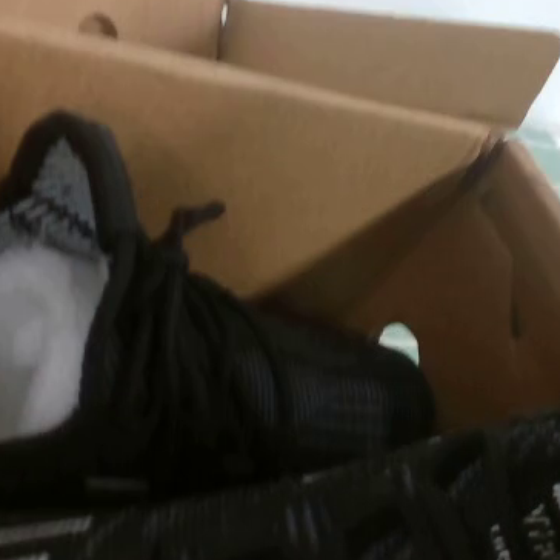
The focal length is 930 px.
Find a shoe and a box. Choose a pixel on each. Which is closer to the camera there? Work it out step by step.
Shoe: at (26, 351), depth ≈ 22.1 cm
Box: at (382, 197), depth ≈ 31.1 cm
Depths: 22.1 < 31.1
Answer: shoe
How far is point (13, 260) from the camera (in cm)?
23.6
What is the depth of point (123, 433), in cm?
20.5
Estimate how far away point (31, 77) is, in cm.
21.8
